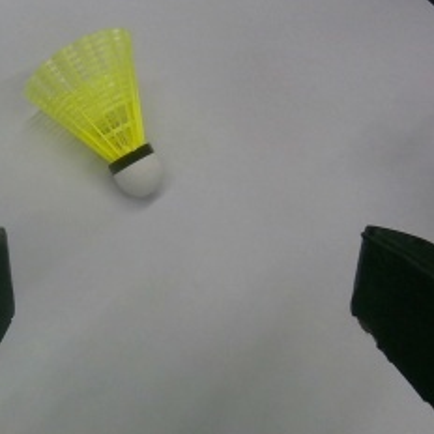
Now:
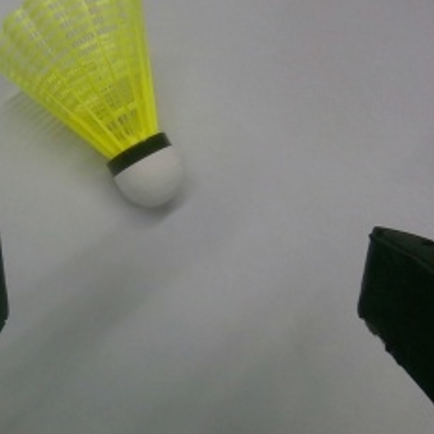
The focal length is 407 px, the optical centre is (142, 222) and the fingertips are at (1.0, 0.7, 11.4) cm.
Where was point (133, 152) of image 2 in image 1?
[127, 158]
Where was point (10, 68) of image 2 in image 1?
[38, 98]
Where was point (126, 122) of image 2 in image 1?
[122, 136]
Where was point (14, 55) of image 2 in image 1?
[42, 89]
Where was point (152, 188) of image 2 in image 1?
[141, 183]
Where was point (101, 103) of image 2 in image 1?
[104, 123]
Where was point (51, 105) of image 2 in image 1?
[67, 123]
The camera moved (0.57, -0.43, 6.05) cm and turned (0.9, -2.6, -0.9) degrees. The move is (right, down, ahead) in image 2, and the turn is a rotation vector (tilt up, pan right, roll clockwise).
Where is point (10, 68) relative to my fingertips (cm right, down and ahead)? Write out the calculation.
Same point in image 1: (38, 98)
Lens distortion: small
Corrected for the turn = (38, 98) rotated by (-0.9, 2.6, 0.9) degrees = (60, 105)
Disparity in x = 60 - 10 = 50 px
Pixels from centre = 60 - 142 = -82 px
Depth = (focal length * move right - pixels from centre * move ahead) / disparity = (407 * 0.57 - (-82) * 6.05) / 50 = (231.99 - (-496.1)) / 50 = 728.09 / 50 = 14.6 cm
Right of the camera = (x - centre x) * depth / focal length = (10 - 142) * 14.6 / 407 = -4.7 cm
Down from the camera = (y - centre y) * depth / focal length = (68 - 222) * 14.6 / 407 = -5.5 cm
Offset = (right, down, depth) - fingertips = (-4.7, -5.5, 14.6) - (1.0, 0.7, 11.4) = (-5.7, -6.2, 3.2) cm
Between the fingers? no
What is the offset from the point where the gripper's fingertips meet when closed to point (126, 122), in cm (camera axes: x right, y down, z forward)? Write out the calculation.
Same point in image 1: (122, 136)
Lens distortion: small
Corrected for the turn = (122, 136) rotated by (-0.9, 2.6, 0.9) degrees = (142, 143)
Disparity in y = 143 - 122 = 21 px
Pixels from centre = 143 - 222 = -79 px
Depth = (focal length * move down - pixels from centre * move ahead) / disparity = (407 * (-0.43) - (-79) * 6.05) / 21 = (-175.01 - (-477.95)) / 21 = 302.94 / 21 = 14.4 cm
Right of the camera = (x - centre x) * depth / focal length = (126 - 142) * 14.4 / 407 = -0.6 cm
Down from the camera = (y - centre y) * depth / focal length = (122 - 222) * 14.4 / 407 = -3.5 cm
Offset = (right, down, depth) - fingertips = (-0.6, -3.5, 14.4) - (1.0, 0.7, 11.4) = (-1.6, -4.2, 3.0) cm
Between the fingers? no
